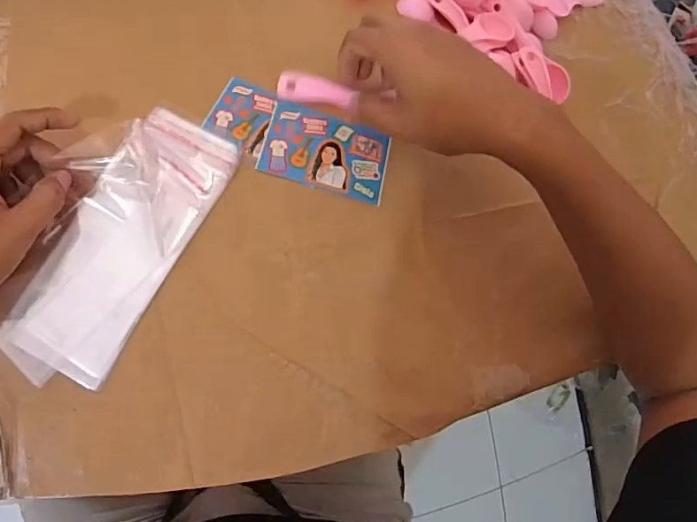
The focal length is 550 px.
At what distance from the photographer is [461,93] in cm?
31.0

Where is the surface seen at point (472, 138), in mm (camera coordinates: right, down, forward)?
(76, -68, 313)

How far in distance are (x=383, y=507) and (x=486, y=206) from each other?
35.6cm

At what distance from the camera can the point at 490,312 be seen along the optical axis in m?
0.382

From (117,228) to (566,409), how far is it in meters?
1.287

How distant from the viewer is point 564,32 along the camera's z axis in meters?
0.495

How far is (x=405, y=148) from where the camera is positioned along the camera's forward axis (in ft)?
1.323

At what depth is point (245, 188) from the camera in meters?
0.362

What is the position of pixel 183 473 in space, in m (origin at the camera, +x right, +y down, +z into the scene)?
(-0.091, 0.132, 0.304)

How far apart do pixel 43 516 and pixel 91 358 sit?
32.2 cm

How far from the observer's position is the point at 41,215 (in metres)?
0.279

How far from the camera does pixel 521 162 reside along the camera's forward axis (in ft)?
1.042

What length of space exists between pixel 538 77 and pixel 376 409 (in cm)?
29.7

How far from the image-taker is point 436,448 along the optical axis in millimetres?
1263

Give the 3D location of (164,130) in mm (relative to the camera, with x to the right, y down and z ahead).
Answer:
(-126, -90, 354)

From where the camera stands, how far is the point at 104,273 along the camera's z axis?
1.045 feet
